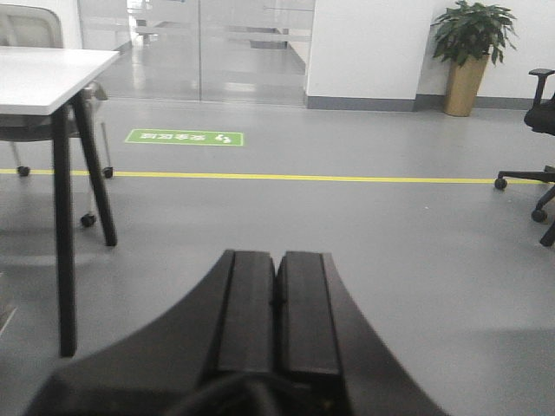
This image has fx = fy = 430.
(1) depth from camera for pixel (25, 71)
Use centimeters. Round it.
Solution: 111 centimeters
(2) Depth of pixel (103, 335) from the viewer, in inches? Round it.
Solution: 51 inches
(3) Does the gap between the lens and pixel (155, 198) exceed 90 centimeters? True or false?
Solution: true
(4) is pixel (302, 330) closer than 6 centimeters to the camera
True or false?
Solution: false
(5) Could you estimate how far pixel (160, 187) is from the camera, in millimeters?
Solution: 2239 millimeters
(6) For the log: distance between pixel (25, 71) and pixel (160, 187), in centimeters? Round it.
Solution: 117 centimeters
